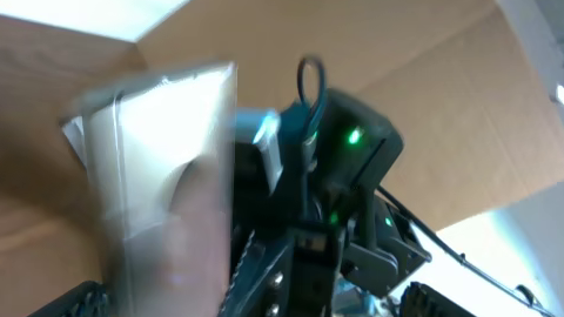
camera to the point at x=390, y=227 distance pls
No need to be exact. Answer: Approx. 31cm
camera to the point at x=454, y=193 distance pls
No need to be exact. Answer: Approx. 92cm
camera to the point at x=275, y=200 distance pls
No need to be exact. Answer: Approx. 22cm
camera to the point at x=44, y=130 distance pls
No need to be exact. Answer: Approx. 55cm
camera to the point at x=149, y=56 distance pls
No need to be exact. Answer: Approx. 100cm
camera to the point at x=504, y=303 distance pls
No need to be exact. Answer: Approx. 35cm
